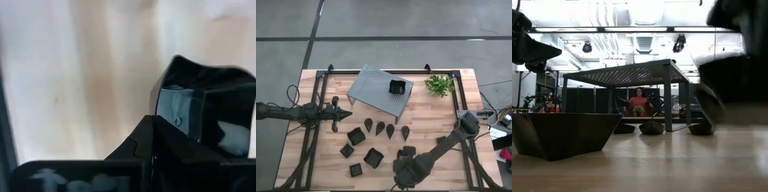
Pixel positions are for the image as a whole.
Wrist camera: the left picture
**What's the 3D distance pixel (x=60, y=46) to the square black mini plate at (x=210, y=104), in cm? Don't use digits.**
fourteen centimetres

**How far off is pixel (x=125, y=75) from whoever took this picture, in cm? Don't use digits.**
sixteen centimetres

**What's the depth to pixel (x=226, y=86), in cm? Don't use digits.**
fourteen centimetres

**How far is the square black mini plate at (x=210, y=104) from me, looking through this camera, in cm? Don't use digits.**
fourteen centimetres

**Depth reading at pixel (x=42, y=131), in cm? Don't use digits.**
sixteen centimetres

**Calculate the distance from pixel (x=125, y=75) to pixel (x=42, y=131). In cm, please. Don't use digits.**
nine centimetres

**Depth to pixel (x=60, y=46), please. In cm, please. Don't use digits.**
sixteen centimetres

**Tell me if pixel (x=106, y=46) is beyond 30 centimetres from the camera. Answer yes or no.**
no

